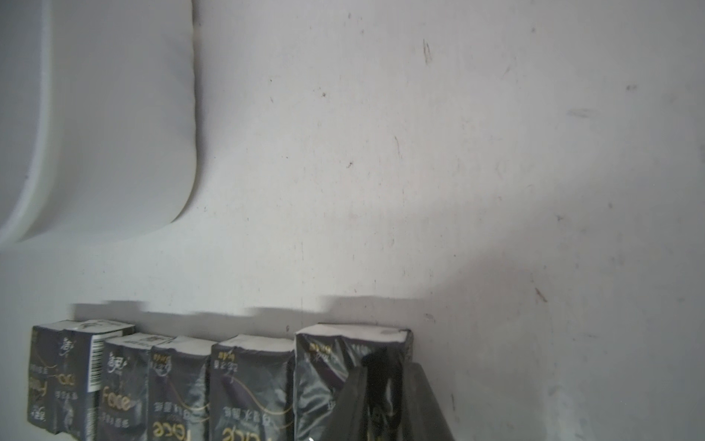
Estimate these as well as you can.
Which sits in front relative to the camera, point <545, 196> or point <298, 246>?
point <545, 196>
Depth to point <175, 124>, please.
roughly 5.5 inches
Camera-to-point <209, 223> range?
roughly 5.9 inches
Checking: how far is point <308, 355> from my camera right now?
roughly 3.5 inches
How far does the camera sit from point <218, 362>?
roughly 4.0 inches
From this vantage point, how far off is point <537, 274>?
roughly 3.4 inches
